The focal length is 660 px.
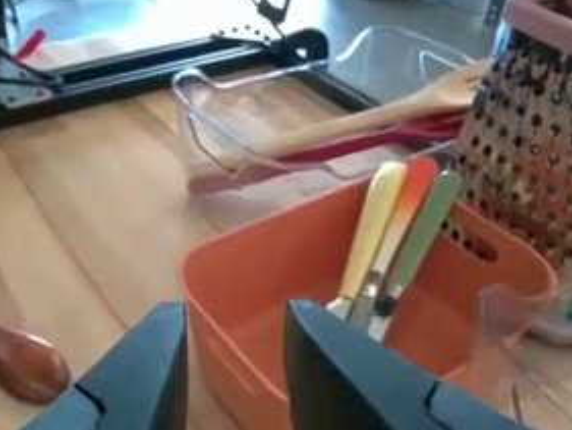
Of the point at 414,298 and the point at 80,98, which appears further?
the point at 80,98

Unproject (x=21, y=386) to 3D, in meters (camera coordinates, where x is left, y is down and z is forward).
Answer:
(0.163, 0.105, 0.390)

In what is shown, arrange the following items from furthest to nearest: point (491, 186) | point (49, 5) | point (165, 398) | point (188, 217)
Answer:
point (49, 5)
point (188, 217)
point (491, 186)
point (165, 398)

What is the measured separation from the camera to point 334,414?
84 millimetres

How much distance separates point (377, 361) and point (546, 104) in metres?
0.380

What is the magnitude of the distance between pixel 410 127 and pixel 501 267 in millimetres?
159

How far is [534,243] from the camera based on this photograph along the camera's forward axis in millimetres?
455

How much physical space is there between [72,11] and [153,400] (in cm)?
330.9

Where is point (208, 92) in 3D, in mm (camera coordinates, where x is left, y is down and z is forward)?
(88, -136, 739)

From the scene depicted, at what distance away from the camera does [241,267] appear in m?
0.434

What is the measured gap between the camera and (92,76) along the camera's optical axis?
73.5 centimetres

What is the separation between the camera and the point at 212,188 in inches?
22.56

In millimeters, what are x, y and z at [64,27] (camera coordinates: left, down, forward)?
(1001, -845, 2898)

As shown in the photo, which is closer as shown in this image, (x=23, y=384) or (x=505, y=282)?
(x=23, y=384)

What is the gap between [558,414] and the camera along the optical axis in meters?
0.433

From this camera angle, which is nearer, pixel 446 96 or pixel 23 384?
pixel 23 384

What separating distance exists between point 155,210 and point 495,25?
3.089 metres

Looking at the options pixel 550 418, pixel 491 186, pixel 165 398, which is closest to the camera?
pixel 165 398

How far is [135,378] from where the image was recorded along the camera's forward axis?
2.92 inches

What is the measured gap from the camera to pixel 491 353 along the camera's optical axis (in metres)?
0.395

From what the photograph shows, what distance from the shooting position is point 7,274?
1.569 ft

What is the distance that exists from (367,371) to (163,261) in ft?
1.442

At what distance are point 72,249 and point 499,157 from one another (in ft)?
1.039
